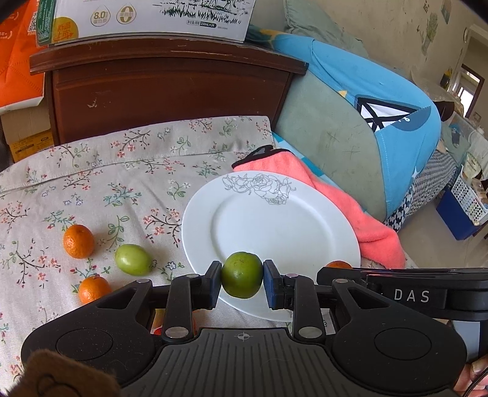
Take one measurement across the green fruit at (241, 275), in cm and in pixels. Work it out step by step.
True size ~ 2.9 cm
Endpoints: (237, 297), (246, 252)
Size in the image = sqrt((246 - 237)**2 + (297 - 252)**2) = 46 px
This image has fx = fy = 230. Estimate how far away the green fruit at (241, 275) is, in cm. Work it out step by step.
Depth = focal length * true size / size in the image = 230 * 2.9 / 46 = 14.5 cm
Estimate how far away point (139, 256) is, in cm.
17.8
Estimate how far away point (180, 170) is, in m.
0.309
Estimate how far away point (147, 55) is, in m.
0.236
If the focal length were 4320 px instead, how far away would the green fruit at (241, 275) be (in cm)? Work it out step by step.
Depth = focal length * true size / size in the image = 4320 * 2.9 / 46 = 272.3 cm
